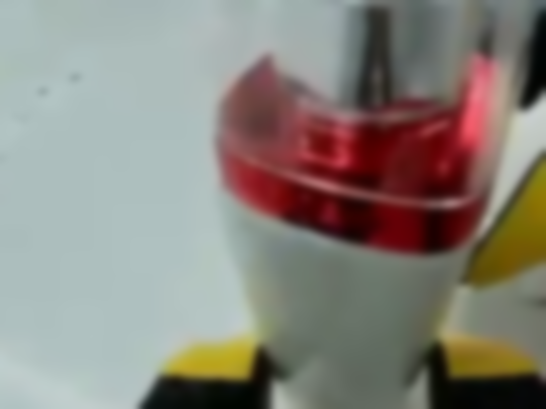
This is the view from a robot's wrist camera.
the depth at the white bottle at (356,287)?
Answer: The camera sees the white bottle at (356,287) at a depth of 70 mm.
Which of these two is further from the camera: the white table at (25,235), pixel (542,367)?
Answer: In this photo, of the white table at (25,235) and pixel (542,367), the more distant one is the white table at (25,235).
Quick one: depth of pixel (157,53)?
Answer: Seen from the camera, pixel (157,53) lies at a depth of 374 mm.
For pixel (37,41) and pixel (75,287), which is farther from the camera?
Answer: Of the pair pixel (37,41) and pixel (75,287), the one farther out is pixel (37,41).
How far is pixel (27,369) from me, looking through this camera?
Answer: In this image, the depth of pixel (27,369) is roughly 163 mm.
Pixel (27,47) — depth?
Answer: Looking through the camera, pixel (27,47) is about 436 mm away.
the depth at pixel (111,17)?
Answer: Pixel (111,17) sits 469 mm from the camera.
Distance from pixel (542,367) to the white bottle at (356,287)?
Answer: The straight-line distance between the white bottle at (356,287) and pixel (542,367) is 130 mm.
